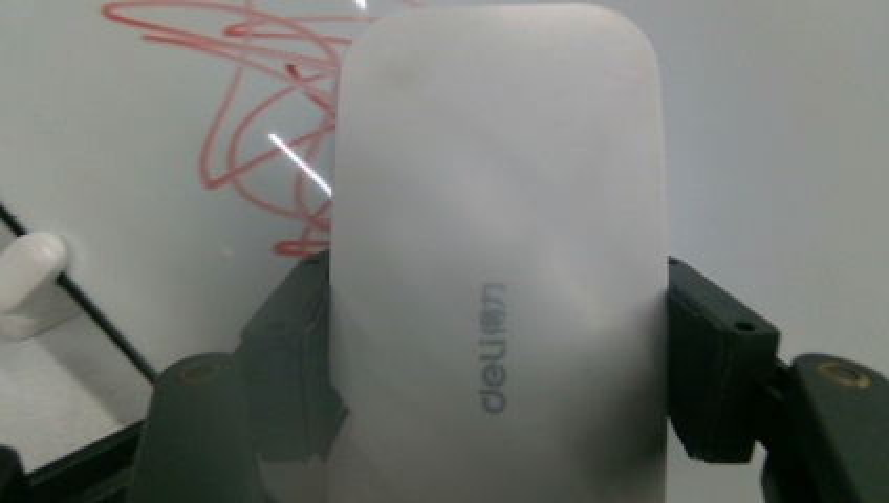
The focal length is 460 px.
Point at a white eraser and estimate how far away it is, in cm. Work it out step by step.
Pixel: (497, 246)
Endpoints: (332, 254), (665, 254)
Size in pixels = 665 − 332 = 333 px
Real size ≈ 5.8 cm
Depth = focal length × real size ÷ size in pixels = 460 × 5.8 ÷ 333 = 8.0 cm
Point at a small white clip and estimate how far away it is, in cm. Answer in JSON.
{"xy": [38, 304], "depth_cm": 11.6}
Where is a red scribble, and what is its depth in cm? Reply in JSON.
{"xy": [305, 72], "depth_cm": 11.3}
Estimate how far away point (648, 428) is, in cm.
7.9
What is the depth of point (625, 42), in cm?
8.0
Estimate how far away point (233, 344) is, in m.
0.112
